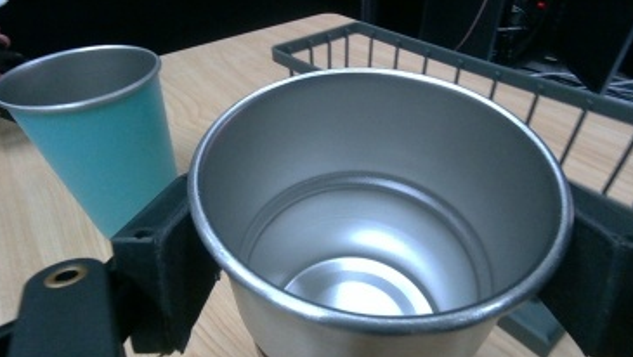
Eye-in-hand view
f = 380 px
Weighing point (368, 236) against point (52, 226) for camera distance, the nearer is point (368, 236).
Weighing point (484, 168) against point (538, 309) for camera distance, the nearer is point (484, 168).
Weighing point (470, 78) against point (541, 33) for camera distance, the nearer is point (470, 78).
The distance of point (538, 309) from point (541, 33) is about 2045mm.
